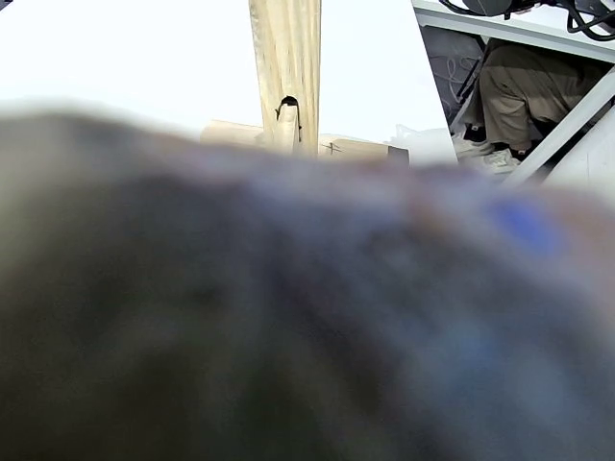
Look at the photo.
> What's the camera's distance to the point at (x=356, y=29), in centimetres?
50.6 centimetres
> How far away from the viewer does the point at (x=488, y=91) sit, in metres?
0.969 metres
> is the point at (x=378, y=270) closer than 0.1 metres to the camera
yes
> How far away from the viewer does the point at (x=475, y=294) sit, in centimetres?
8.9 centimetres
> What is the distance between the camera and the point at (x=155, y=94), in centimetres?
34.2 centimetres
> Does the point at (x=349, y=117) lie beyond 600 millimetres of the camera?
no
